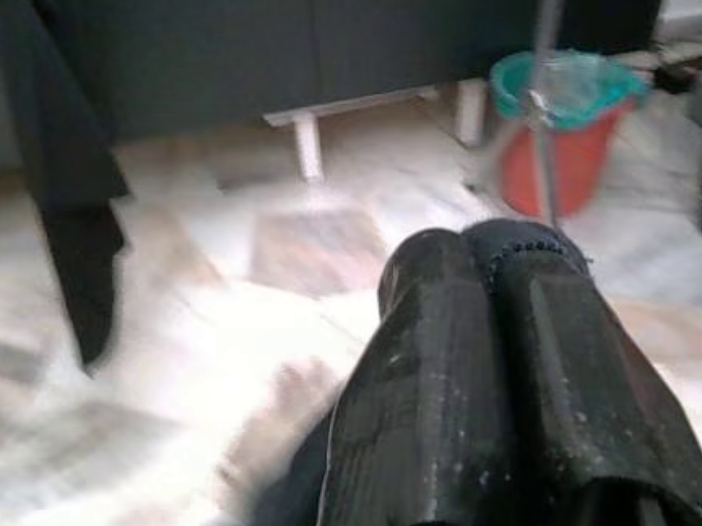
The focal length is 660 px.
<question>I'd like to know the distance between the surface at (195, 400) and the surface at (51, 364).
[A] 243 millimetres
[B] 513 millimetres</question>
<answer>[A] 243 millimetres</answer>
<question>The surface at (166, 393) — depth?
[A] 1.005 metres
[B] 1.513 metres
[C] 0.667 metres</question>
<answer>[A] 1.005 metres</answer>
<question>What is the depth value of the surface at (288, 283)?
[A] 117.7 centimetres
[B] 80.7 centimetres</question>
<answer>[A] 117.7 centimetres</answer>
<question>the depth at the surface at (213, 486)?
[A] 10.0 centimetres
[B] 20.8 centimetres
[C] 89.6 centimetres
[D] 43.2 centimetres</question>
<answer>[C] 89.6 centimetres</answer>
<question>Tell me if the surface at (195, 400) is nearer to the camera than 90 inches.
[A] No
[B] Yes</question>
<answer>[B] Yes</answer>
